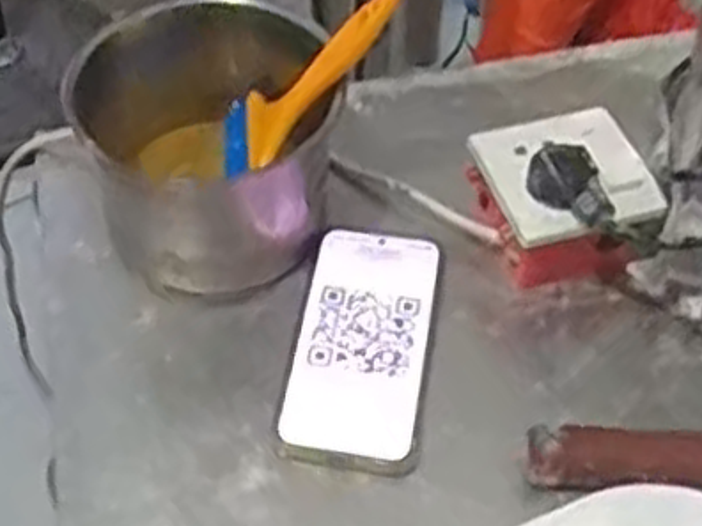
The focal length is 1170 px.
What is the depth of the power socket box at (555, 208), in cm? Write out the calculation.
Opposite edges: (484, 217), (656, 179)
Physical size parallel to the image plane ≈ 10.3 cm
Size in the image = √((656 - 484)² + (217 - 179)²) = 176 px
Depth = focal length · physical size / size in the image = 1170 · 10.3 / 176 = 68.5 cm
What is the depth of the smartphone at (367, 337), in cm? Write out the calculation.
Opposite edges: (372, 232), (342, 467)
Physical size parallel to the image plane ≈ 13.4 cm
Size in the image = √((372 - 342)² + (467 - 232)²) = 237 px
Depth = focal length · physical size / size in the image = 1170 · 13.4 / 237 = 66.2 cm
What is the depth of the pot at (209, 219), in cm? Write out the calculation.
Opposite edges: (203, 0), (203, 296)
Physical size parallel to the image plane ≈ 17.7 cm
Size in the image = 296 - 0 = 296 px
Depth = focal length · physical size / size in the image = 1170 · 17.7 / 296 = 70.0 cm
